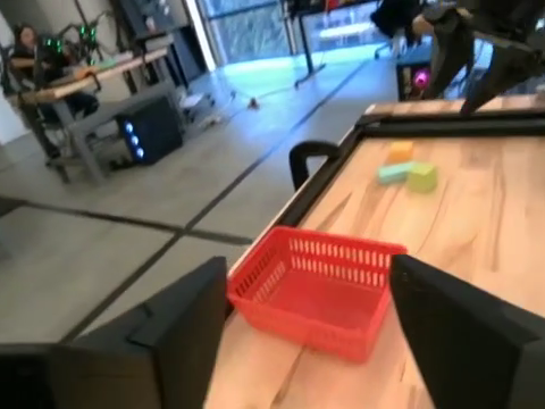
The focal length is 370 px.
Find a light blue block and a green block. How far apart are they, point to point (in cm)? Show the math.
Light blue block: at (392, 174), depth ≈ 55.4 cm
Green block: at (422, 172), depth ≈ 51.1 cm
Gap in the image plane ≈ 2.9 cm
Depth gap = 55.4 - 51.1 = 4.3 cm
Total distance = √(gap in the image plane² + depth gap²) = √(2.9² + 4.3²) = 5.2 cm
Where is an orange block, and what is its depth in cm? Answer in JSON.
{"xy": [402, 148], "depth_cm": 58.8}
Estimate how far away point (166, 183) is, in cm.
295.8
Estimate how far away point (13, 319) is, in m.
1.926
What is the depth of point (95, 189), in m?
3.212
